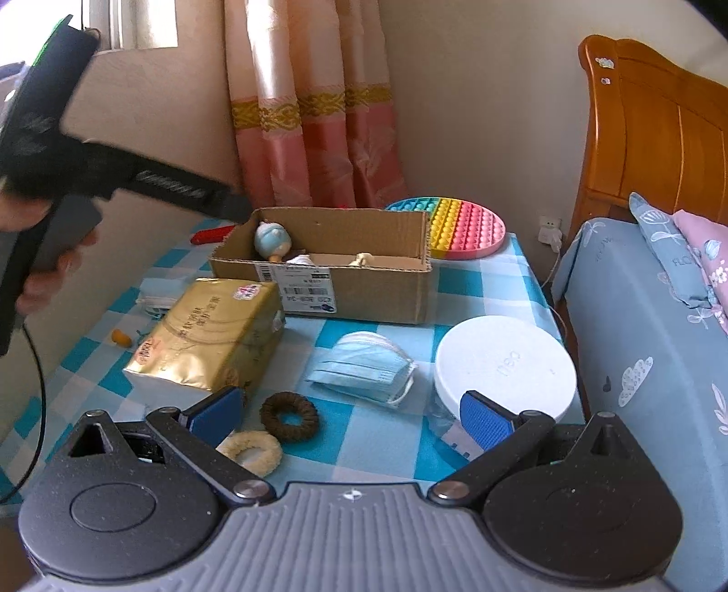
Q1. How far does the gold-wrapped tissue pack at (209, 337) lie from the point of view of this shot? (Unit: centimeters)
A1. Roughly 25.3 centimeters.

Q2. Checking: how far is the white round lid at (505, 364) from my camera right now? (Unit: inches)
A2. 8.0 inches.

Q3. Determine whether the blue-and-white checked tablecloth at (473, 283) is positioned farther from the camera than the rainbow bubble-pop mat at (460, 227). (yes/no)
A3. No.

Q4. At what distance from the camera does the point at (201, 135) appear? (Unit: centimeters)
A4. I'd say 54.6 centimeters.

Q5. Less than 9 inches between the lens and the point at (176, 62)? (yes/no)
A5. No.

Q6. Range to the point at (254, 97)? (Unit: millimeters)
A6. It's 568 millimeters away.

